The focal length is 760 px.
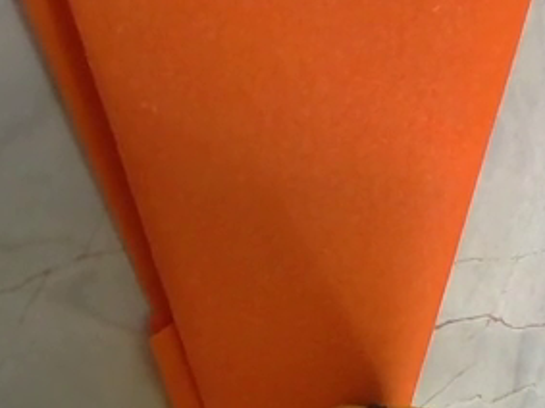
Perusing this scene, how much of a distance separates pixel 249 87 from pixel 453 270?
46 millimetres

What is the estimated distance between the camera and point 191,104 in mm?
62

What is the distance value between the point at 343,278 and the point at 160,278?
20mm

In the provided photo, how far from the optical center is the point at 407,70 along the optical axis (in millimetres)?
73

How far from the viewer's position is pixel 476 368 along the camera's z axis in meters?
0.11

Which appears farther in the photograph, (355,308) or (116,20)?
(355,308)

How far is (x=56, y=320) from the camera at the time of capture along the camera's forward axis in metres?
0.07

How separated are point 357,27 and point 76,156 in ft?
0.09

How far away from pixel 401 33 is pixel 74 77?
3.1 cm

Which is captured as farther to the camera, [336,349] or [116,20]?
[336,349]

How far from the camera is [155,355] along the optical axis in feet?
0.24

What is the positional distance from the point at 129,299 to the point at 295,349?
19mm

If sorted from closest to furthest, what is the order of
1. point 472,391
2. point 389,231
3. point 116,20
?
point 116,20 → point 389,231 → point 472,391

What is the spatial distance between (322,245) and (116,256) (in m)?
0.02

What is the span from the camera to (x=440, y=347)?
101 mm

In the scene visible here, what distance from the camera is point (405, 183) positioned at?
0.08 metres

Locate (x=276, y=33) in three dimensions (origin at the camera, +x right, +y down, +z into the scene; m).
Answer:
(0.000, -0.014, 0.064)

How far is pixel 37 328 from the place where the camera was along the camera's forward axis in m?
0.06

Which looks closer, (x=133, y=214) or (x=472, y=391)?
(x=133, y=214)

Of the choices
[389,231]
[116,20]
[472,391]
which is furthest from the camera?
[472,391]

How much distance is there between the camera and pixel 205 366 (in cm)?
7.4

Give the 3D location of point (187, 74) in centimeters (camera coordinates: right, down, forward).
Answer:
(-0.7, -1.0, 6.1)

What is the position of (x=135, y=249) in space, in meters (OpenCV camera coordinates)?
(-0.012, 0.004, 0.067)
